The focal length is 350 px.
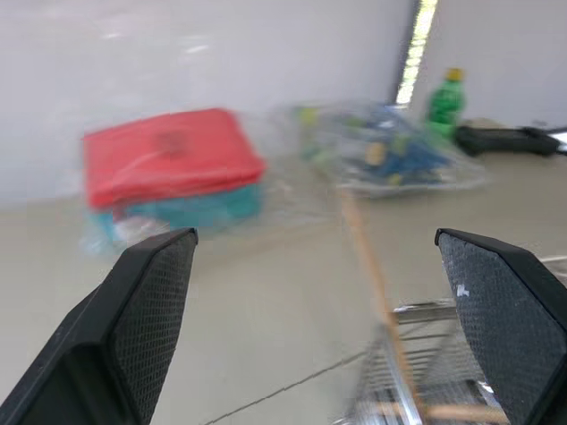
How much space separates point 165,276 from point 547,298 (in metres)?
0.075

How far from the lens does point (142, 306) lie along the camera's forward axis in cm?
6.6

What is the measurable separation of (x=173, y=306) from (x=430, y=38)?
3.315 ft

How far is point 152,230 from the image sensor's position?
0.424 meters

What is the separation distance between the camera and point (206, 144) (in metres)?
0.494

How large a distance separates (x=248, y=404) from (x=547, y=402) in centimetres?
28.0

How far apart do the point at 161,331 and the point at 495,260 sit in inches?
2.86

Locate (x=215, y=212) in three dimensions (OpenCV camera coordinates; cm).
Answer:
(-8.9, 0.0, 46.2)

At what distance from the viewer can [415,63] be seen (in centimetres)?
90.7

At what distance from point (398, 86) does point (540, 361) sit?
3.208ft

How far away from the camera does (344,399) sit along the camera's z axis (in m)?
0.304

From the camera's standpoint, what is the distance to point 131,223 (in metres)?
0.415

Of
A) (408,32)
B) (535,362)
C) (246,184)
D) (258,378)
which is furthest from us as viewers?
(408,32)

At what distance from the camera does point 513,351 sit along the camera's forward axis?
0.070 m

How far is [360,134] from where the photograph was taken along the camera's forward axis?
0.543m

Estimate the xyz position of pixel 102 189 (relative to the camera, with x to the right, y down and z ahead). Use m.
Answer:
(-0.212, -0.027, 0.412)

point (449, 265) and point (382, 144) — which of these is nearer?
point (449, 265)

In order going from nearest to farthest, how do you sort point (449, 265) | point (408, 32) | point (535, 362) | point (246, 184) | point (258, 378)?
1. point (535, 362)
2. point (449, 265)
3. point (258, 378)
4. point (246, 184)
5. point (408, 32)

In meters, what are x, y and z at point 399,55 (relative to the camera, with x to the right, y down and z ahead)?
(0.291, -0.396, 0.883)

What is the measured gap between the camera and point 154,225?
1.395ft

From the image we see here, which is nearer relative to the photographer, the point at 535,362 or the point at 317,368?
the point at 535,362

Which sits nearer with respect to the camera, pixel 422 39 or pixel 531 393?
pixel 531 393

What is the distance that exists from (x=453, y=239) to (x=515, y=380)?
35mm
